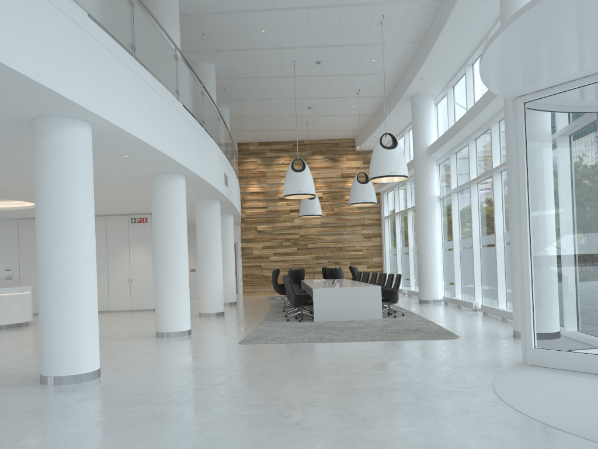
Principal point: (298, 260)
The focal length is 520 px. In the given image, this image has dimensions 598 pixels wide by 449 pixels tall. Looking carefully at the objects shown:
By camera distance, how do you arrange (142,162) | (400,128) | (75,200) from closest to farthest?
(75,200)
(142,162)
(400,128)

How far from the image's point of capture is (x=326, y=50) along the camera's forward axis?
13.2 metres

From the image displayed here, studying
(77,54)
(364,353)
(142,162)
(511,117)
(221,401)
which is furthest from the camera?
(142,162)

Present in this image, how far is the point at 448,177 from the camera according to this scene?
15196 millimetres

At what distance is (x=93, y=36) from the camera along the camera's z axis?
19.7 ft

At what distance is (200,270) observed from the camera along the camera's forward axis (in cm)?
1368

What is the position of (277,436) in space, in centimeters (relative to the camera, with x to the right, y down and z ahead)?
(-16, 131, 386)

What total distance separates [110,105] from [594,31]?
5181 mm

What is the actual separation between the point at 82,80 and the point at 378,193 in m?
17.9

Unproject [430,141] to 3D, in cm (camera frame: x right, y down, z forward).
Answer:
(386, -347, 1518)

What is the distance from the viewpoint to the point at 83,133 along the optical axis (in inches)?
243

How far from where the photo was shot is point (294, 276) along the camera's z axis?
18.3 m

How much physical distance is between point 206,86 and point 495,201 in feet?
25.8

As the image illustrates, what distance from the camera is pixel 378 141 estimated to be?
11.4 m

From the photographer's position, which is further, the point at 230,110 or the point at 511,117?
the point at 230,110

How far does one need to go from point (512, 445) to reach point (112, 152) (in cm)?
684

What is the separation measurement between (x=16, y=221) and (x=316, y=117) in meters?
10.8

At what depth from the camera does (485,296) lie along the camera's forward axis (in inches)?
494

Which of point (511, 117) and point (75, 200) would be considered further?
point (511, 117)

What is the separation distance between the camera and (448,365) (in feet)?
20.4

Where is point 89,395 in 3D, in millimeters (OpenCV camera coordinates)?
(-2175, 1402, 5379)

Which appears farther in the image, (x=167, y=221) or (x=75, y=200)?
(x=167, y=221)

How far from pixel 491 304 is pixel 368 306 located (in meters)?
3.12
